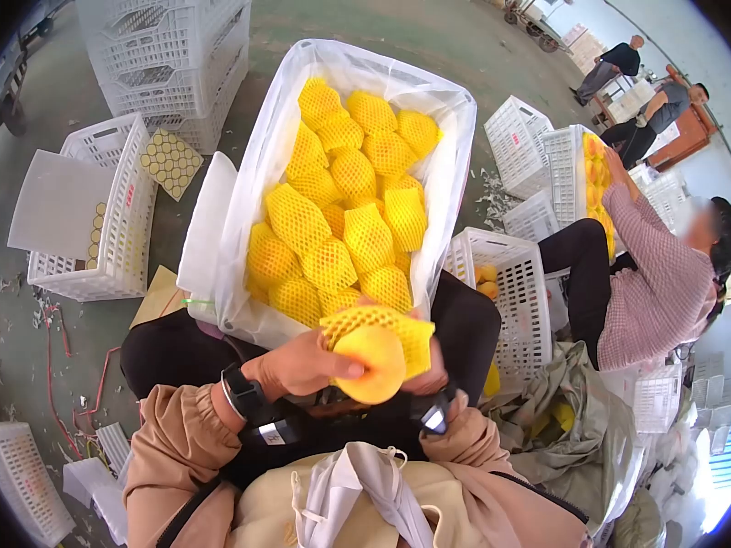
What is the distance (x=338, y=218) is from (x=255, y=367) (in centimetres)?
32.2

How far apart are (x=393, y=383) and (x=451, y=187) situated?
37.0 cm

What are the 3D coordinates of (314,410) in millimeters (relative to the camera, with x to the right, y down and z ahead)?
(-101, 272, 502)

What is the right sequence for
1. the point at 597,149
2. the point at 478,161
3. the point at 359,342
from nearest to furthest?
the point at 359,342 < the point at 597,149 < the point at 478,161

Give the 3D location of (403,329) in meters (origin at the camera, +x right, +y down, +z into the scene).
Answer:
(0.039, 0.057, 0.278)

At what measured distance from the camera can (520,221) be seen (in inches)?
40.16

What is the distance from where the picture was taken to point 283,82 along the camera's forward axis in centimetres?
37.7

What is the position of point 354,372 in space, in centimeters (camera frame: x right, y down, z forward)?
(-0.9, 8.7, 23.9)

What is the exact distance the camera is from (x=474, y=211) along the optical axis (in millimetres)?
1048

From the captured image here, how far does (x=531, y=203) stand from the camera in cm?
91.2

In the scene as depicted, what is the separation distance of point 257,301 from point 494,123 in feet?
4.478

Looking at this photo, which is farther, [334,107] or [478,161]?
[478,161]

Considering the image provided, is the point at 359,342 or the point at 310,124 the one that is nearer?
the point at 359,342

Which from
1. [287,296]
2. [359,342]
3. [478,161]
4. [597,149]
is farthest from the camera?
[478,161]

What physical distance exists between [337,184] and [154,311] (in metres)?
0.582

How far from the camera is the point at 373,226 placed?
481 mm

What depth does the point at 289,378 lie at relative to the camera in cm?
25.7

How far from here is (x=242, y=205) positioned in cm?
39.9

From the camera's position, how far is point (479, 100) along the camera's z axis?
54.91 inches

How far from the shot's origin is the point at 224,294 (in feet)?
1.272

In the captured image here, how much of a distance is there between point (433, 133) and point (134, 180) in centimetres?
74.7

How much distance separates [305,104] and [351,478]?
583 mm
